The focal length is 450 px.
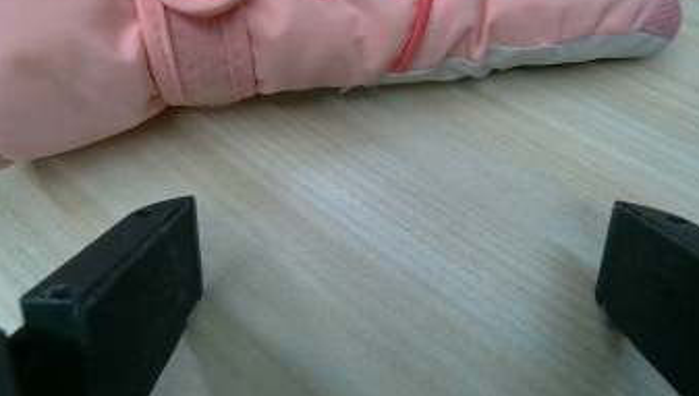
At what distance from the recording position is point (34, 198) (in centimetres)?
11.6

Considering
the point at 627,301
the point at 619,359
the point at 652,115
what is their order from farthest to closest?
1. the point at 652,115
2. the point at 619,359
3. the point at 627,301

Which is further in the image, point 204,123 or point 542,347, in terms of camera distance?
point 204,123

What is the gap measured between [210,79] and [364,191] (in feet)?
0.15

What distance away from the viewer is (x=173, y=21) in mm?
100

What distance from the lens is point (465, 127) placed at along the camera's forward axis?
122 mm

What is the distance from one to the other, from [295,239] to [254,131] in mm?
34

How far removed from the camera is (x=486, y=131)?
0.400ft

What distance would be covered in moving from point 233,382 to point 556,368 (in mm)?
69

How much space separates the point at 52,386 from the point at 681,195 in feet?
0.44

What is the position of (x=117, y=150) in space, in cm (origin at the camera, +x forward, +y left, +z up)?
(12.3, 6.4, 1.3)

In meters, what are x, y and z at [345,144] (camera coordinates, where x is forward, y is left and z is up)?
(0.121, 0.001, 0.015)

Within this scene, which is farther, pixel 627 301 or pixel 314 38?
pixel 314 38

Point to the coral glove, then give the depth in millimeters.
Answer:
[289, 27], 105 millimeters

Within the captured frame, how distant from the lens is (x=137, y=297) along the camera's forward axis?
0.07 meters

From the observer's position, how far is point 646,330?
72 mm

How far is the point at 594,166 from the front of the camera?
0.381 ft

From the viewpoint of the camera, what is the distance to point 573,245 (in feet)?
0.35
